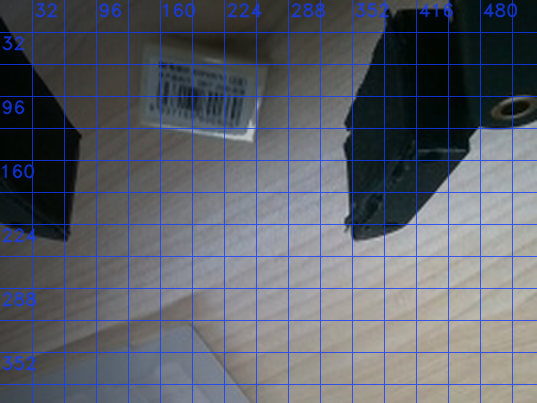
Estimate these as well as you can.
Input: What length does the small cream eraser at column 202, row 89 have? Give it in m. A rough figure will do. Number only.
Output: 0.03
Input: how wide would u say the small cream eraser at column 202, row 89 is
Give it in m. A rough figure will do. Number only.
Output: 0.02
